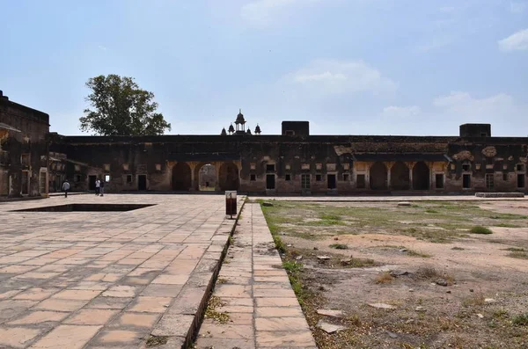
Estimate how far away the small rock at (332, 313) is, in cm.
378.7
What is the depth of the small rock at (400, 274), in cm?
534.4
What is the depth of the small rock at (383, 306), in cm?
402.0
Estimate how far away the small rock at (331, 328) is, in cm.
340.4
